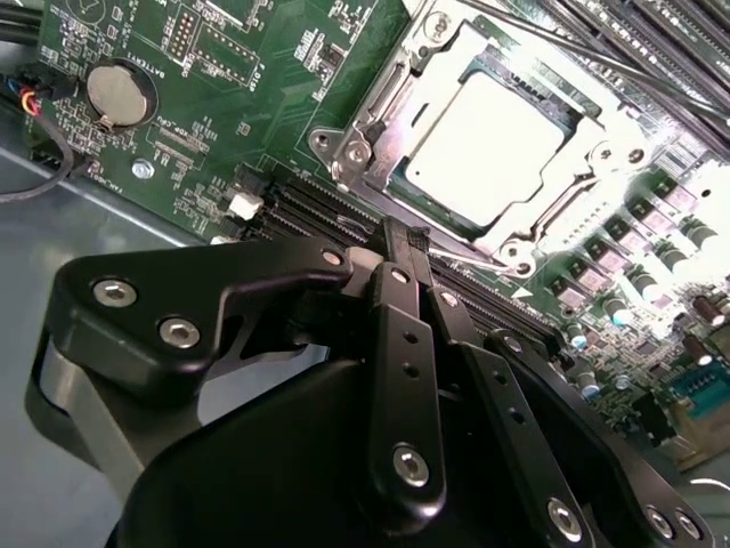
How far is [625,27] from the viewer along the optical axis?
0.132 meters

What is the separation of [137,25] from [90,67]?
0.023m

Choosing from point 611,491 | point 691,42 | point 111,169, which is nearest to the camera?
point 611,491

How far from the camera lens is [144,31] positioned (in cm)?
14.4

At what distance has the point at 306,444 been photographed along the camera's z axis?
6.8 centimetres

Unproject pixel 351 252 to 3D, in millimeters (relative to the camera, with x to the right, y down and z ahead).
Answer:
(-3, -5, 128)

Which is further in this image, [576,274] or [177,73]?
[576,274]

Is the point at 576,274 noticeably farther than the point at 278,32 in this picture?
Yes

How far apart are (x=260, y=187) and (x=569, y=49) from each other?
0.350 feet

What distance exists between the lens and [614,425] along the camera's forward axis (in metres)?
0.230

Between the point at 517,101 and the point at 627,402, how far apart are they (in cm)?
16.4

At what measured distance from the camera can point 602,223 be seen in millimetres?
170

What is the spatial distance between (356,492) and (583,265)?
0.483ft

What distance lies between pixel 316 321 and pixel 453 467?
4.7 cm

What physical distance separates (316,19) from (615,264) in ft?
0.452

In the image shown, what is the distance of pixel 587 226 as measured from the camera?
0.561 feet

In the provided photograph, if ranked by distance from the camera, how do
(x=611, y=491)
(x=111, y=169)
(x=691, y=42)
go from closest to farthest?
(x=611, y=491), (x=691, y=42), (x=111, y=169)

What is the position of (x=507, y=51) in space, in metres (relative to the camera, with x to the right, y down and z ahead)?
(0.044, -0.067, 0.137)

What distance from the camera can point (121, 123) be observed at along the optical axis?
156 mm

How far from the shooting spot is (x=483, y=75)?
0.137 m

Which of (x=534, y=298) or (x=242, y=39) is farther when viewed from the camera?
(x=534, y=298)

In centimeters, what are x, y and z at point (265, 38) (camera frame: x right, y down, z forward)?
(-3.1, -7.5, 14.3)

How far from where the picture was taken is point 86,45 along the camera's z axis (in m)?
0.148
